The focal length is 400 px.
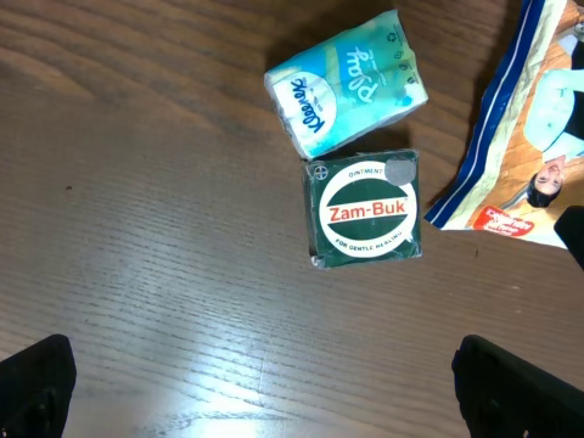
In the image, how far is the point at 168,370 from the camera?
0.851ft

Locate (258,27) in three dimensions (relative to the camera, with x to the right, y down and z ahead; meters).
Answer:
(-0.019, -0.110, 0.224)

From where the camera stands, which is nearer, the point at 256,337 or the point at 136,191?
the point at 136,191

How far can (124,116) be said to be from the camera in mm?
225

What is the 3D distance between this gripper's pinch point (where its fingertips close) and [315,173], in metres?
0.141

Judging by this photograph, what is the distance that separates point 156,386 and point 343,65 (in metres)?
0.233

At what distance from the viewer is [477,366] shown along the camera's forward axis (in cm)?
8.8

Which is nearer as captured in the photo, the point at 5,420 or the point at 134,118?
the point at 5,420

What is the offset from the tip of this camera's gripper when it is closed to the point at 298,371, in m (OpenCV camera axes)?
(0.013, 0.070, 0.175)

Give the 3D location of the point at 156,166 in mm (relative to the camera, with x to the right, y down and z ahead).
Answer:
(-82, -32, 233)

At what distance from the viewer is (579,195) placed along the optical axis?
0.224 m

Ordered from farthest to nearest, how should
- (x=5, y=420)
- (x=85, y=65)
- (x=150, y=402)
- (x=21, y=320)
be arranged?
(x=150, y=402) > (x=21, y=320) > (x=85, y=65) > (x=5, y=420)

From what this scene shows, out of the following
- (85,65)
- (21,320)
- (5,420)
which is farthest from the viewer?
(21,320)

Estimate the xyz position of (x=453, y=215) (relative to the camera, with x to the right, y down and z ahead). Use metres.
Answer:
(0.095, -0.002, 0.243)

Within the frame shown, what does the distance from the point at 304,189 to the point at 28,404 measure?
181 millimetres

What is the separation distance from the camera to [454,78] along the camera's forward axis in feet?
0.798

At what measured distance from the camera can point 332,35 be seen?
23.0cm

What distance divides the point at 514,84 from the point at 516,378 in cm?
19.2

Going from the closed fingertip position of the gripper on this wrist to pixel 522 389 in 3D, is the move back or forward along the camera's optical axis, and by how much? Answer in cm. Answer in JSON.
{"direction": "back", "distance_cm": 2.1}

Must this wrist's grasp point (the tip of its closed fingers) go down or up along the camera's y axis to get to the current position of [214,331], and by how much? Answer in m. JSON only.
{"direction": "down", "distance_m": 0.040}

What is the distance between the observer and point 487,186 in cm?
23.2

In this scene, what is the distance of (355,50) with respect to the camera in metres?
0.204

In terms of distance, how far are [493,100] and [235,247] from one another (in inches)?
6.76

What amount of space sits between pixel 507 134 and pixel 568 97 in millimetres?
32

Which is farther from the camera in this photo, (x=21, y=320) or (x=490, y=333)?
(x=490, y=333)

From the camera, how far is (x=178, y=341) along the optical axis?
25.6 centimetres

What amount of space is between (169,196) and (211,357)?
0.111 metres
